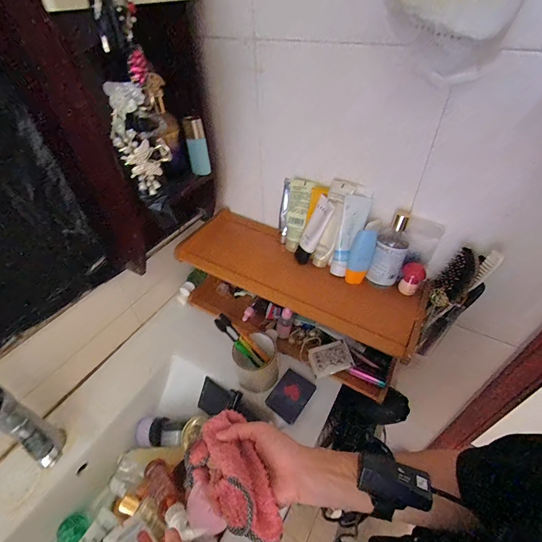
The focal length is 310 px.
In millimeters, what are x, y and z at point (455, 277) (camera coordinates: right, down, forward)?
(294, 10, 486)

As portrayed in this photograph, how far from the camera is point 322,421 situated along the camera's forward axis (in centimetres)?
60.1

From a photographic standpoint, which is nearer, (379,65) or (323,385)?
(379,65)

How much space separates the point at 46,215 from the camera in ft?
1.49

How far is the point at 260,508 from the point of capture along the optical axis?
33.0cm

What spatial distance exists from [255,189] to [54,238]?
381mm

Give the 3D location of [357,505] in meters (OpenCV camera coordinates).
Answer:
(0.095, 0.256, 0.334)

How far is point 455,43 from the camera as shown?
0.963 feet

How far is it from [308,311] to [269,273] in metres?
0.11

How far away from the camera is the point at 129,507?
1.618 feet

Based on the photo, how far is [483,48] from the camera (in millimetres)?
293

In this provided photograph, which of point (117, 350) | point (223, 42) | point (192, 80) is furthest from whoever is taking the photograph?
point (117, 350)

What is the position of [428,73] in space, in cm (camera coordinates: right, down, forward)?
(17.9, -22.5, 34.8)

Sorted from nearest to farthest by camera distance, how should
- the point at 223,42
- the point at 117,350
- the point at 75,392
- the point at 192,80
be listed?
the point at 223,42
the point at 192,80
the point at 75,392
the point at 117,350

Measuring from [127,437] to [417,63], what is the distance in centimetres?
77.2

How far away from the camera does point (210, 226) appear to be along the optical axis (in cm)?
69.8

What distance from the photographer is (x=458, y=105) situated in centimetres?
38.6

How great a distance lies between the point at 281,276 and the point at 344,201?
17.9 centimetres

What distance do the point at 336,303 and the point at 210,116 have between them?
1.409ft

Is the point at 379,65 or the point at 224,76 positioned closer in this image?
the point at 379,65

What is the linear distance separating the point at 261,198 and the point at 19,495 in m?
0.69

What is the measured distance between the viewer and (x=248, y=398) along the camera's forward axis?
2.005ft

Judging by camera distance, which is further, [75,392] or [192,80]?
[75,392]
